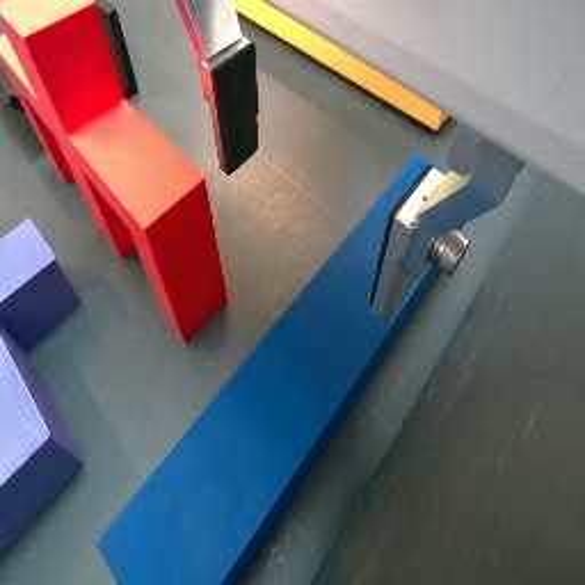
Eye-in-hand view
What's the depth to point <311, 254>?
=> Roughly 214 millimeters.
At what distance from the camera does point <113, 343> appear?
=> Roughly 188 millimeters.
closer one? point <33, 346> / point <135, 67>
=> Point <33, 346>.
